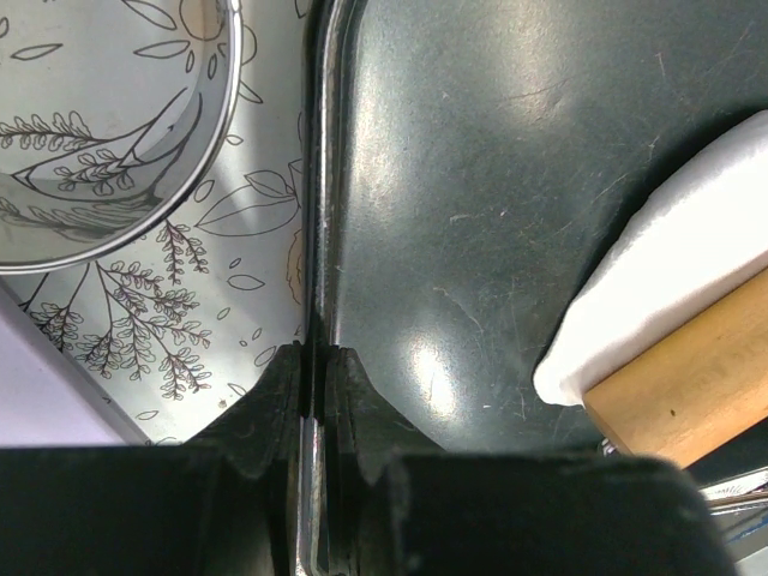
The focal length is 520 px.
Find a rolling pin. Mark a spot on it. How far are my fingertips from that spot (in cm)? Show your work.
Where the fingertips would meet: at (320, 358), depth ≈ 14.9 cm
Rolling pin: at (747, 357), depth ≈ 18.1 cm
Forward = object depth - fingertip depth = 18.1 - 14.9 = 3.2 cm
Right of the fingertips ≈ 15.1 cm
Down from the fingertips ≈ 0.4 cm
Straight-line distance = √(forward² + right² + down²) = √(3.2² + 15.1² + 0.4²) = 15.4 cm
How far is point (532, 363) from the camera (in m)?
0.197
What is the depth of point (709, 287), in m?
0.187
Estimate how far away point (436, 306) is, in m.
0.166
